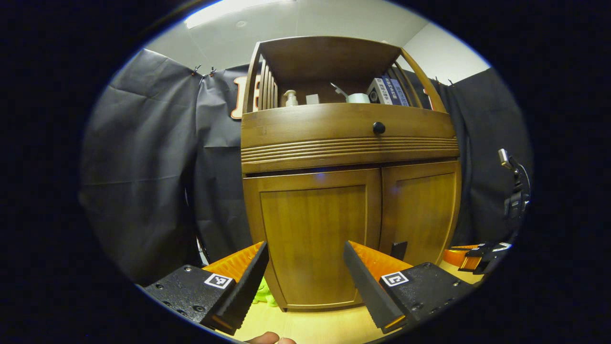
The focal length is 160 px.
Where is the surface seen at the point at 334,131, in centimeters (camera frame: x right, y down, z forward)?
(5.4, -9.0, 27.3)

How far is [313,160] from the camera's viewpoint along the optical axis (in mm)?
273

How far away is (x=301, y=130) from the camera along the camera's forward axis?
275 mm

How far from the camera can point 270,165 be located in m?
0.275

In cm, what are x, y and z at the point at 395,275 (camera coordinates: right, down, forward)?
(5.5, 6.9, 6.0)

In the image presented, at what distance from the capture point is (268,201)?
279 millimetres

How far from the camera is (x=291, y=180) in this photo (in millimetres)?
274

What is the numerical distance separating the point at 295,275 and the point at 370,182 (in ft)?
0.974

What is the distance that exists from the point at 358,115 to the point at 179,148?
62.5cm

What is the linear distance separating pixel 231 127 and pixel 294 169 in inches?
21.39

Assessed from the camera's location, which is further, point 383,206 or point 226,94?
point 226,94

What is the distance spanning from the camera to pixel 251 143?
279mm

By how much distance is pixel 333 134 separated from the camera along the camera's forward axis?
0.273m

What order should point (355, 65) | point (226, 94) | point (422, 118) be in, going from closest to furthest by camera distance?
point (422, 118) → point (355, 65) → point (226, 94)

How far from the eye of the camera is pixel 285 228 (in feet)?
0.924

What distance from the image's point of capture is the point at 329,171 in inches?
10.77

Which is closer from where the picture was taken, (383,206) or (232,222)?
(383,206)

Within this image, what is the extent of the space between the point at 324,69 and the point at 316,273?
852mm

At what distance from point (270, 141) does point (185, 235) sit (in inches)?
22.16

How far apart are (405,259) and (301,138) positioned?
429mm

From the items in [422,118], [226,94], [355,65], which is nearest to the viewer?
[422,118]

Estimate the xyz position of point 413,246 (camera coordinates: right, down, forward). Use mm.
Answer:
(277, 212, 277)

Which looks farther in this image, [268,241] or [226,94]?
[226,94]
